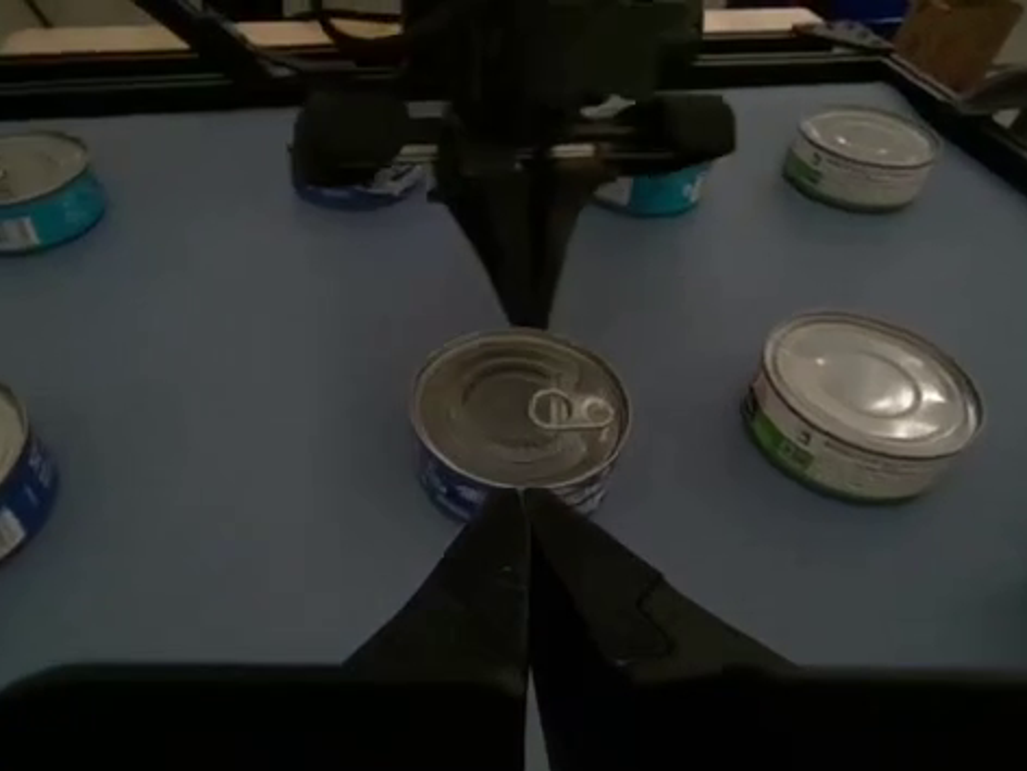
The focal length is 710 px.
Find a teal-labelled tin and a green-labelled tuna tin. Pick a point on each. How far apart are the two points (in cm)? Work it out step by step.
Teal-labelled tin: pixel (658, 194), depth ≈ 42.1 cm
Green-labelled tuna tin: pixel (862, 155), depth ≈ 43.1 cm
Difference across the image ≈ 13.3 cm
Depth difference = 43.1 − 42.1 = 1.0 cm
Total distance = √(difference across the image² + depth difference²) = √(13.3² + 1.0²) = 13.3 cm
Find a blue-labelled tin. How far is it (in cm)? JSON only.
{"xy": [16, 188], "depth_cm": 38.0}
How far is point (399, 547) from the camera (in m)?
0.263
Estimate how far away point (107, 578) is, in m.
0.251
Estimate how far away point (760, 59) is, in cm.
58.5
